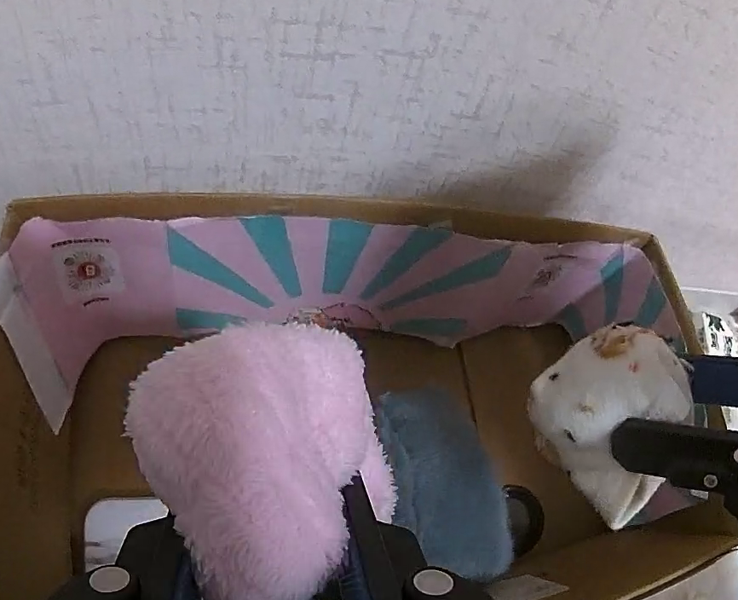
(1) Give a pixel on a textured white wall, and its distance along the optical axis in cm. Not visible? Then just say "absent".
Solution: (272, 43), 19 centimeters
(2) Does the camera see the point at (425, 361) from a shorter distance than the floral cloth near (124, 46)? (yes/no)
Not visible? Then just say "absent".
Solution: absent
